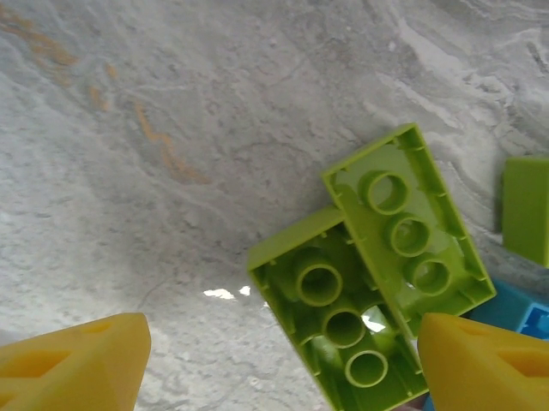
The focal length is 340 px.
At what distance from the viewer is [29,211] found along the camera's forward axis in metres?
0.110

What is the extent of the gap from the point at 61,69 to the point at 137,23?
2.8cm

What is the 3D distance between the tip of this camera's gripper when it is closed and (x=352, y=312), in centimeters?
2.2

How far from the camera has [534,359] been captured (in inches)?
2.71

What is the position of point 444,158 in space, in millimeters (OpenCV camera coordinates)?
(56, -16, 113)

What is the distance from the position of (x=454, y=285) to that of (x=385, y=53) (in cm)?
8.1

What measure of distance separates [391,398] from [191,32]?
5.12 inches

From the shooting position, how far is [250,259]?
0.334ft

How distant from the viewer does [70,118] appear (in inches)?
4.14

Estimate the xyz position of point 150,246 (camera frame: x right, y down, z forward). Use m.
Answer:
(-0.044, 0.014, 0.114)

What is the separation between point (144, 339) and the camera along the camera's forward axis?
0.299ft

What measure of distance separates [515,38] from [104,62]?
13.0 cm

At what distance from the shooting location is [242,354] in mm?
124

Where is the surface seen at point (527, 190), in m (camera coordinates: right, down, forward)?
(0.076, -0.005, 0.101)

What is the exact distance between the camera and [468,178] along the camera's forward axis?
11.5 centimetres

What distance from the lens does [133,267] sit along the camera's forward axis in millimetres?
116

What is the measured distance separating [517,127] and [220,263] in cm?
11.1

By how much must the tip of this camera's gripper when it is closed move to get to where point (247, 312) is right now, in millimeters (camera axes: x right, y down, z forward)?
(-13, 3, 28)

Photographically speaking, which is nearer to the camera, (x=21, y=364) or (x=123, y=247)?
(x=21, y=364)

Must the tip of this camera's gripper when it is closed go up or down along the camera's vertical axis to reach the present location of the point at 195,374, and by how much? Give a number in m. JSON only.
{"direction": "down", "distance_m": 0.028}

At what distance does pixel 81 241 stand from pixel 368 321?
104mm

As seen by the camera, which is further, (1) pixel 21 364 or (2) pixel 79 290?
(2) pixel 79 290

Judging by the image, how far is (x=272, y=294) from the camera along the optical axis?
0.098 m

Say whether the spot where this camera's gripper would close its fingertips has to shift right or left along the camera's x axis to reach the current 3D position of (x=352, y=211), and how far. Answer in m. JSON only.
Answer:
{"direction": "right", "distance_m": 0.022}

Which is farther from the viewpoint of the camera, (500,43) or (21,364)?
(500,43)
